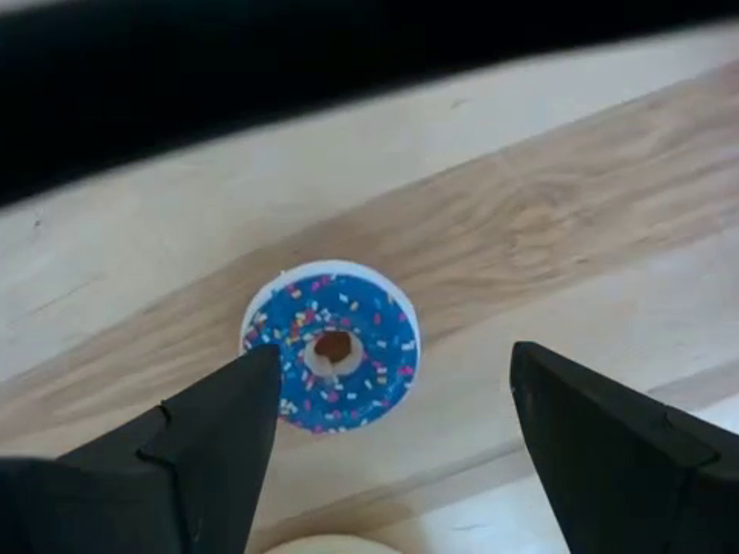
How much farther from the viewer is point column 327, row 97 than point column 554, row 460 (inches)? Leave out the unit.
1.8
Please report the distance between the lens and point column 287, row 405. [inches] Leave out the unit.
5.6
What's the z-distance of point column 205, row 400 from the camera (inches)? Leave out the unit.
3.0
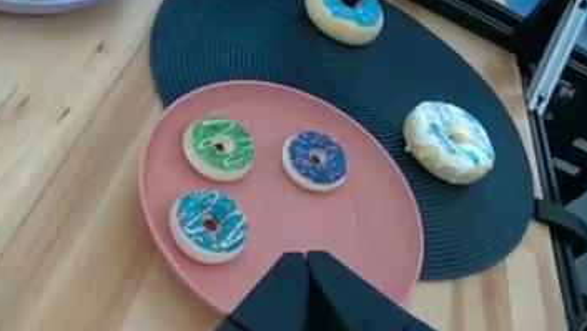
How much farther from the viewer is point column 360, row 213 than point column 93, row 190 (inches)? Leave out the unit.
2.6
Please report the distance between the lens and point column 92, row 192. [inches] Leave out the unit.
13.0
What's the z-distance of point column 473, row 170 from the camera (inches)? Leave out the unit.
18.5
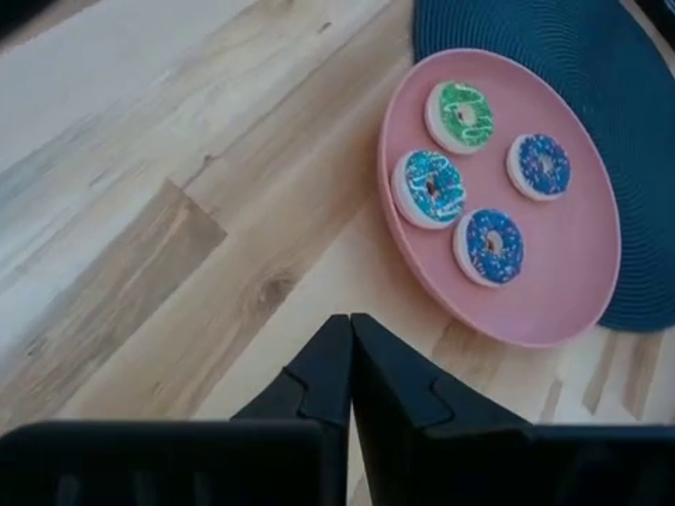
How much farther from the viewer is point column 477, row 159 than point column 149, row 197 (inches)? Leave out the unit.
4.2
Please report the distance between the lens and point column 516, row 86. [inches] Leave out the unit.
13.2
What's the z-distance of point column 605, row 68 from the camera (inches)? Leave out the unit.
18.2
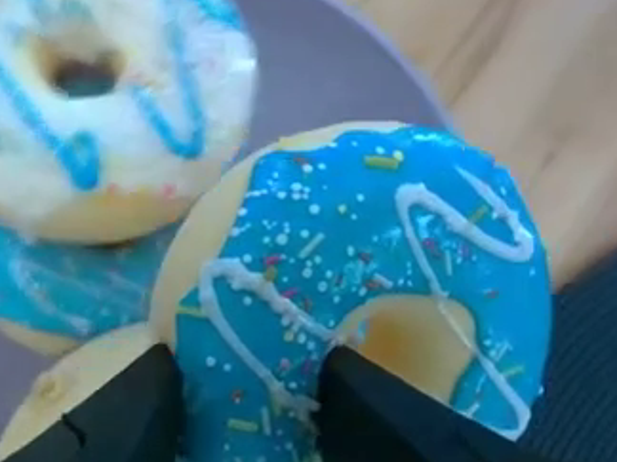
How much farther from the viewer is point column 358, row 19 than point column 471, row 303 (inches)? Leave out the unit.
4.1
Please report the distance between the lens and point column 166, row 297. [inches] Leave out the unit.
3.9
What's the z-distance of point column 82, row 33 from the camera (inches)? Leave out the unit.
5.4
